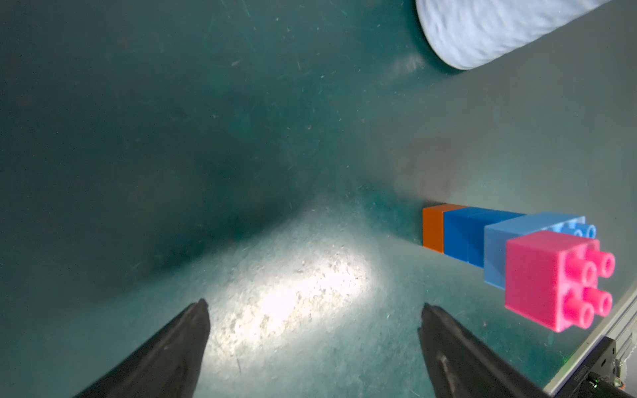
pre-approach fingertip alignment for the pink brick at (556,264) = right 0.094 m; up 0.025 m
L/R of the orange brick at (432,213) w.r.t. gripper = right
camera depth of the pink brick at (556,264) = 0.087 m
